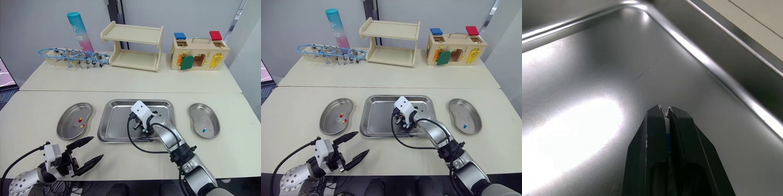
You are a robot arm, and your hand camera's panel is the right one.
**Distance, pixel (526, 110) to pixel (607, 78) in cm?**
I'd say 5.6 centimeters.

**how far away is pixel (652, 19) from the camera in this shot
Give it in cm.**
Maybe 15.3 centimeters.

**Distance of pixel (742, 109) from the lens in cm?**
Close to 12.7 centimeters.

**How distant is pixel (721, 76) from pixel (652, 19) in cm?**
They're about 8.5 centimeters apart.

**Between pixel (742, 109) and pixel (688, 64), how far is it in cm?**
Just about 5.9 centimeters.

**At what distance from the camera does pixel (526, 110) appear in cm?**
Approximately 10.1 centimeters.

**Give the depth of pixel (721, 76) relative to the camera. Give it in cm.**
13.5 centimeters, roughly.

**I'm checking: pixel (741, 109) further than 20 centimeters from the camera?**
No.

